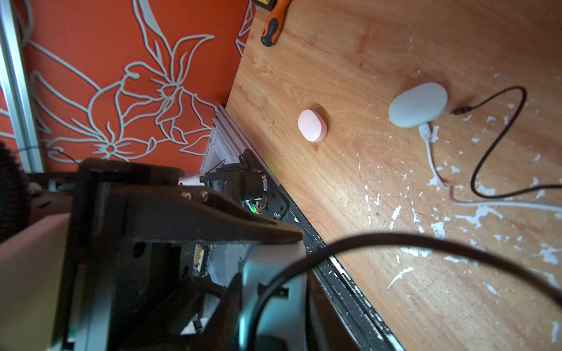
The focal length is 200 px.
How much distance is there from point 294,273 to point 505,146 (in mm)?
271

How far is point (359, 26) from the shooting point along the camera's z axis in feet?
1.015

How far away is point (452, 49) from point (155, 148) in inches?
27.74

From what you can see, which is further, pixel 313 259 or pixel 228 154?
pixel 228 154

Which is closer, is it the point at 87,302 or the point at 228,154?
the point at 87,302

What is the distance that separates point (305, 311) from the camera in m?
0.077

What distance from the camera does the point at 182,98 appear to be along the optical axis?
0.574m

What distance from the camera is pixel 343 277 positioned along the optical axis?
339mm

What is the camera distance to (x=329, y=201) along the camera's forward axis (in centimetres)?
35.5

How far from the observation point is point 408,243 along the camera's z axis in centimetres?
8.5

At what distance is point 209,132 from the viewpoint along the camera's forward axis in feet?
2.248

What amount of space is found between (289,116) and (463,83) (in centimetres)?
27.0

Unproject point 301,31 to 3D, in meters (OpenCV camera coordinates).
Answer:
(0.053, -0.261, 0.394)

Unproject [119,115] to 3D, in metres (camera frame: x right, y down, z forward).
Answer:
(-0.408, -0.135, 0.515)

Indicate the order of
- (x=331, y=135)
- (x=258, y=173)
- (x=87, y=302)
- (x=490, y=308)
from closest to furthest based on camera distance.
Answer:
(x=87, y=302)
(x=490, y=308)
(x=331, y=135)
(x=258, y=173)

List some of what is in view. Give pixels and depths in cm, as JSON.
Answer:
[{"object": "smaller pink case", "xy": [313, 124], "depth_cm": 34.8}]

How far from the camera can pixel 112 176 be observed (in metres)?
0.083

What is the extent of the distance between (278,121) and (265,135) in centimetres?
5.1
